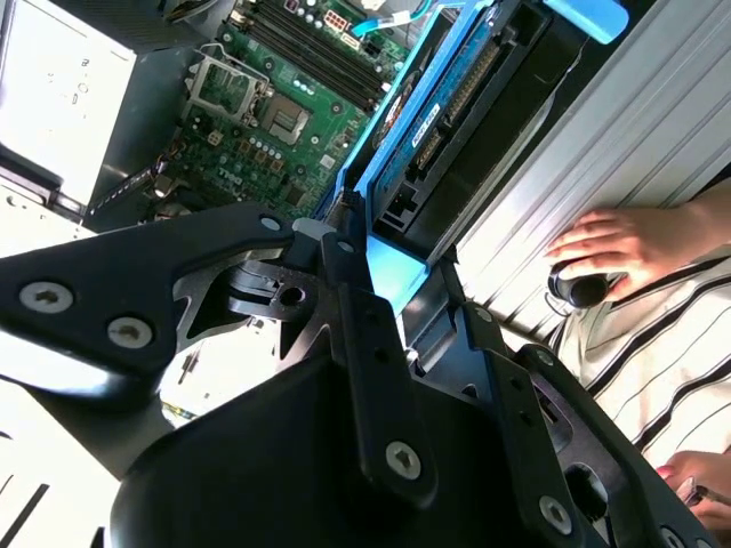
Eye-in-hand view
How far away from the viewer does pixel 608,101 sit?
Its depth is about 44.9 cm.
How far is pixel 197,120 to pixel 168,67?
It comes to 8.4 cm.
does pixel 393,154 sit closer to the lens than pixel 168,67 does
yes
What's the depth to pixel 197,120?
44.7 cm or so.
Does pixel 623,233 appear deeper in the image than pixel 114,256?
yes
Tell me the distance from the camera to pixel 466,444.
8.1 cm or so.
Any idea how far pixel 608,101 is from pixel 623,233?
Straight line: 13.6 cm.
How far is it from pixel 393,154 over to pixel 114,256?
10.2 cm or so.
